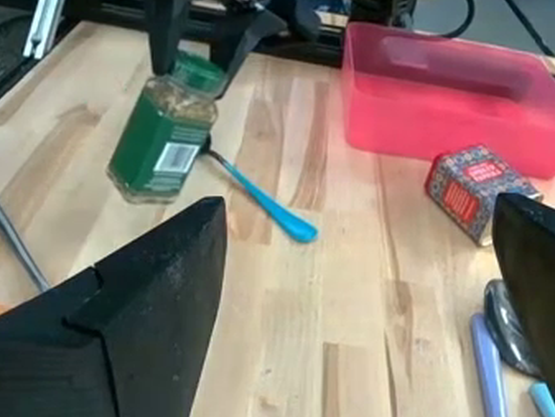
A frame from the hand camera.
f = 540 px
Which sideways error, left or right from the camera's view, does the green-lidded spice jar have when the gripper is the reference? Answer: left
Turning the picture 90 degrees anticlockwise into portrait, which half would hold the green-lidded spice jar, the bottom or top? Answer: bottom
